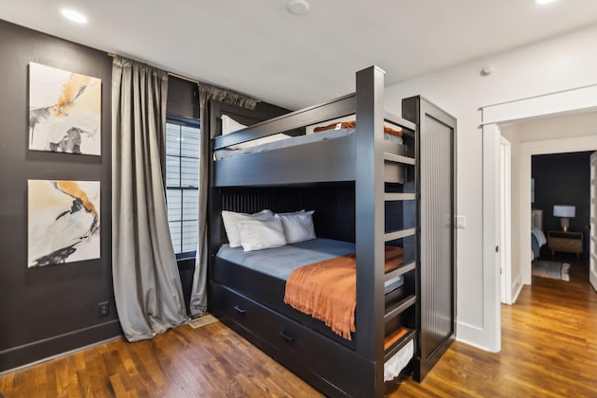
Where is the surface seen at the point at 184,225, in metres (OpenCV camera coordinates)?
(-1.33, 0.30, 3.08)

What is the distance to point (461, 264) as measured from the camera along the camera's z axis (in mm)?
2432

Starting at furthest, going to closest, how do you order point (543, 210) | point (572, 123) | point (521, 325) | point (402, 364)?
point (543, 210) > point (572, 123) > point (521, 325) > point (402, 364)

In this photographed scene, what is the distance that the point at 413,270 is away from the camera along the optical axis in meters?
1.91

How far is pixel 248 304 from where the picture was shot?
2389 mm

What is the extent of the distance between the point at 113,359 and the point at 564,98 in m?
4.00

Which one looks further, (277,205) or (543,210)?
(543,210)

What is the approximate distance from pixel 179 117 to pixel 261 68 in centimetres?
103

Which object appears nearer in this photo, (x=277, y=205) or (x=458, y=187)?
(x=458, y=187)

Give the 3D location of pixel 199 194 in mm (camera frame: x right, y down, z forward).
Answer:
(-1089, -48, 2917)

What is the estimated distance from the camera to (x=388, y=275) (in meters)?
1.62

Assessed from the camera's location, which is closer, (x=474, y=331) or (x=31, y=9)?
(x=31, y=9)

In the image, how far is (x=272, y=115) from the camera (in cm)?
371

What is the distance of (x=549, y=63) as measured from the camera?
2.02 metres

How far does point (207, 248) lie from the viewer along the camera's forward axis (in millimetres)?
2989

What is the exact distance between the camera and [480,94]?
2.32 m

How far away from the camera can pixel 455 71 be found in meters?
2.47

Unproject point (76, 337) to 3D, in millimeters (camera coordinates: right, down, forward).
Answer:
(-1885, 1175, 2254)

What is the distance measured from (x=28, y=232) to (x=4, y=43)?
4.63 ft

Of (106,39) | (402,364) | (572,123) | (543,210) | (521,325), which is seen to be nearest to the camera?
(402,364)

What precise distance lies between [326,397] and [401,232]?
1185 millimetres

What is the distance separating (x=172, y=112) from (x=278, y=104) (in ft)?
4.68

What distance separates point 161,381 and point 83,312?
103 cm
